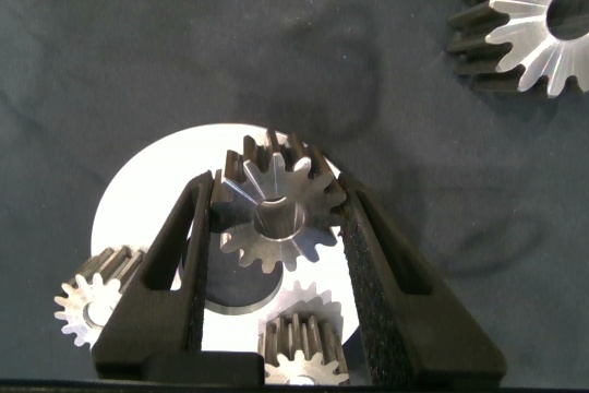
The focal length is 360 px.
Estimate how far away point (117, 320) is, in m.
0.070
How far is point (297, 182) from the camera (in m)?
0.106
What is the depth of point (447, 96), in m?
0.151
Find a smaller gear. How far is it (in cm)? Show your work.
Location: (87, 300)
Endpoints: (67, 333), (114, 250)
Apparent size = √((114 - 67)² + (333 - 250)²) = 95 px
Actual size ≈ 4.4 cm
Depth = focal length × actual size / apparent size = 360 × 4.4 / 95 = 16.7 cm
